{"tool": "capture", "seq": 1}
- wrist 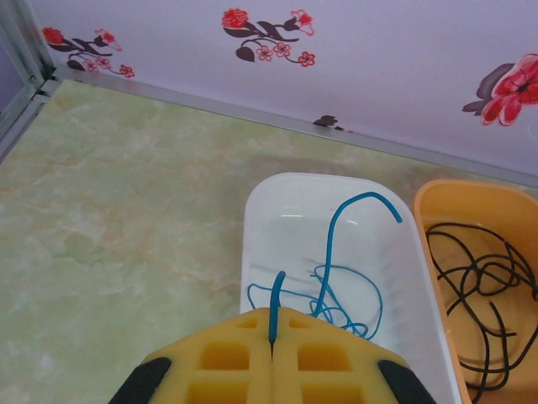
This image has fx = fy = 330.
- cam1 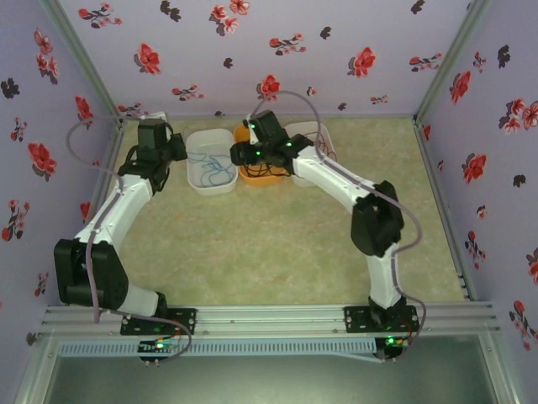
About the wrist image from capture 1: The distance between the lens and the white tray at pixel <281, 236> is 350 mm.
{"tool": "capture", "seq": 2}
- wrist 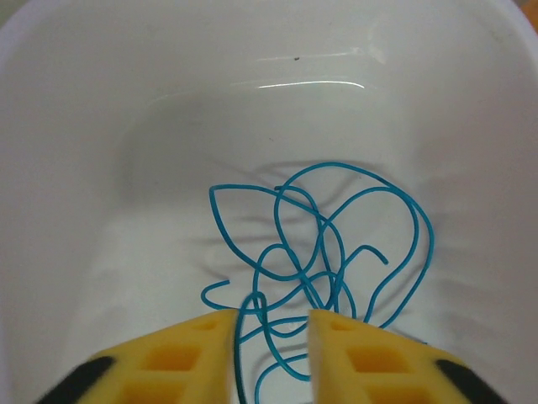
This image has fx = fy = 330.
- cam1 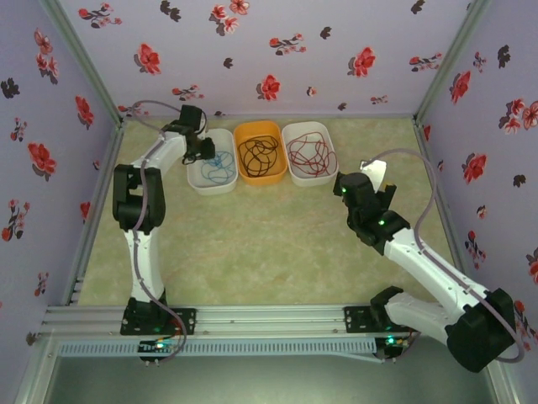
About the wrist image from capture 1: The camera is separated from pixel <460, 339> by 325 mm.
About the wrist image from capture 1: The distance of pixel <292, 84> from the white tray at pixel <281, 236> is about 204 mm.
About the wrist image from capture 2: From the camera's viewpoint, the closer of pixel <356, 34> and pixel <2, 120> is pixel <2, 120>.
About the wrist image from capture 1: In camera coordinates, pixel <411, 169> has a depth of 438 mm.
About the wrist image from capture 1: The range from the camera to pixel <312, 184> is 329 mm.
